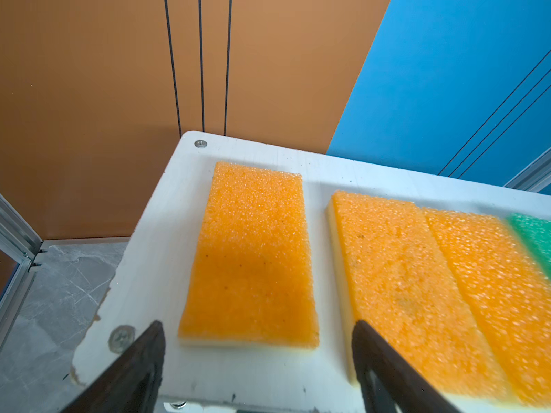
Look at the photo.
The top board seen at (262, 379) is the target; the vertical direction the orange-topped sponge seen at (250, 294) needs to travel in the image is down.
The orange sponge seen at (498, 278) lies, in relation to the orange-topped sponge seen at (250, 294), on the right side of it in the image.
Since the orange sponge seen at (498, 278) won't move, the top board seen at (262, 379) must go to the right in the image to meet it.
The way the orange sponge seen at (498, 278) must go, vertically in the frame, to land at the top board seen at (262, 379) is down.
